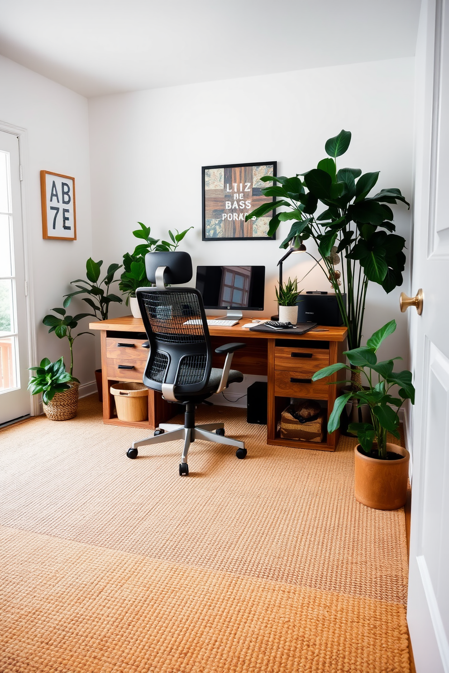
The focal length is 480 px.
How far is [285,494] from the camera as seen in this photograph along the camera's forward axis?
2396 mm

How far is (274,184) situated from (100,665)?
10.4ft

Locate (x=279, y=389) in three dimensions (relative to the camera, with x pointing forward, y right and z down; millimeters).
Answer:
(3012, 344, 333)

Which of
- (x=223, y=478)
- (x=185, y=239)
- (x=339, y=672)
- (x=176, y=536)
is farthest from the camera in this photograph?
(x=185, y=239)

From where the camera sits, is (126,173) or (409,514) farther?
(126,173)

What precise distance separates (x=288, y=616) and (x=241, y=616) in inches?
6.0

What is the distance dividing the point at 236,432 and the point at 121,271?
181cm

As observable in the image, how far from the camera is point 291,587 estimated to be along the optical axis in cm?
171

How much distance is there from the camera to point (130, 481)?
254 cm

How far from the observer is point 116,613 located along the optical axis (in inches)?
62.3

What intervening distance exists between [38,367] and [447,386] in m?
3.22

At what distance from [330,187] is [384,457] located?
152 cm

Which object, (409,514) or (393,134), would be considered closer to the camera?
(409,514)

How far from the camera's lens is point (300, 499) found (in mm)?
2350

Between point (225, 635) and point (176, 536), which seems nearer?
point (225, 635)

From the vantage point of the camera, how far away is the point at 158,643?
146 cm

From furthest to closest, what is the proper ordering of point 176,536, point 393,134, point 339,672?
point 393,134, point 176,536, point 339,672

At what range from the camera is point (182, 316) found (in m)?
2.60

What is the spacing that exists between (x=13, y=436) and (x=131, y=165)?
2.35m

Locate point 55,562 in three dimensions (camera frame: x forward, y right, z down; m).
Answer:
(1.86, -0.66, 0.88)

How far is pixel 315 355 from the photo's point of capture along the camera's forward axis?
2902mm

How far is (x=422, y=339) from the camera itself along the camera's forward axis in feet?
3.63

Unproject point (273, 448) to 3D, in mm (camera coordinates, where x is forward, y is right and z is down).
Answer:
(3014, 307, 710)
